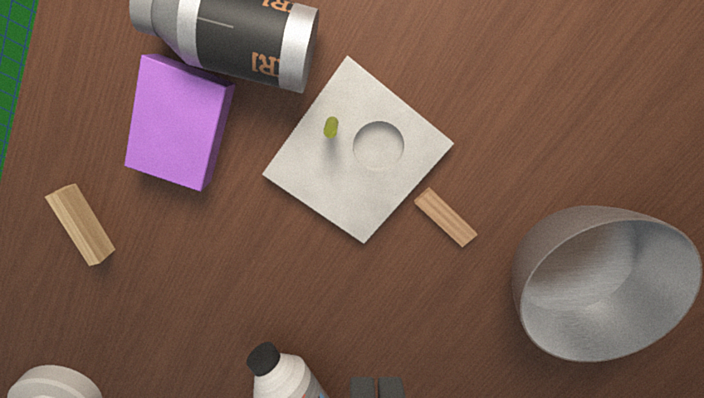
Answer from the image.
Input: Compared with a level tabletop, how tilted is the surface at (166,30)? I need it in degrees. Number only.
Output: 39
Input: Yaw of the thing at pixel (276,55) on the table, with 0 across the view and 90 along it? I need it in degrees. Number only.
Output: 14
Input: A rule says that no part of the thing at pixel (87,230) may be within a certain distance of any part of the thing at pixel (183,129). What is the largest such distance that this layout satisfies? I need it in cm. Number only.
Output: 7
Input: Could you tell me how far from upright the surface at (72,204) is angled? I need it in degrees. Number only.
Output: 0
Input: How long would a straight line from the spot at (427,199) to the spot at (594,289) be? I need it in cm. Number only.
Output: 19
